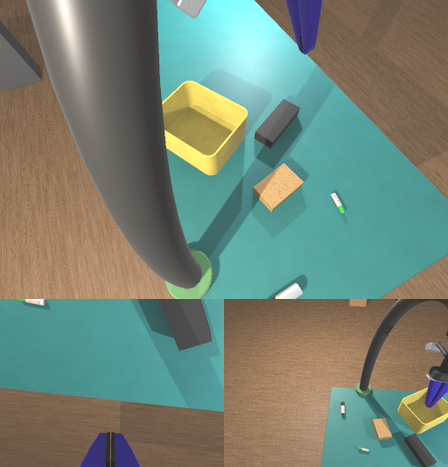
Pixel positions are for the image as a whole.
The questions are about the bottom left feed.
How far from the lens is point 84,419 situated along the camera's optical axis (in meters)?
1.83

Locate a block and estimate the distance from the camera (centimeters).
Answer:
[180,300], 37.4 centimeters

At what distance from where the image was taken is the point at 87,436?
195.6cm

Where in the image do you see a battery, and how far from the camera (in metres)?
(30, 299), 0.434 metres

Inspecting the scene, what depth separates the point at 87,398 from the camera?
167.3 centimetres

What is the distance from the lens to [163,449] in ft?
6.28

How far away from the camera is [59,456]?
2.22m

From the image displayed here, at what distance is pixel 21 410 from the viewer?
1872mm

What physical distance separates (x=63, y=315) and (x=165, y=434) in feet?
4.86

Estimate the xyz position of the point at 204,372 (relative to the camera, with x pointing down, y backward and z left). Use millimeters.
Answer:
(-18, -489, -167)

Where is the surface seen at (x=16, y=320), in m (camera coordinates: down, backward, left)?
(-0.111, -0.477, 0.169)

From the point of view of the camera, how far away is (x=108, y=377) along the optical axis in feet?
1.75

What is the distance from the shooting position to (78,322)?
0.46m
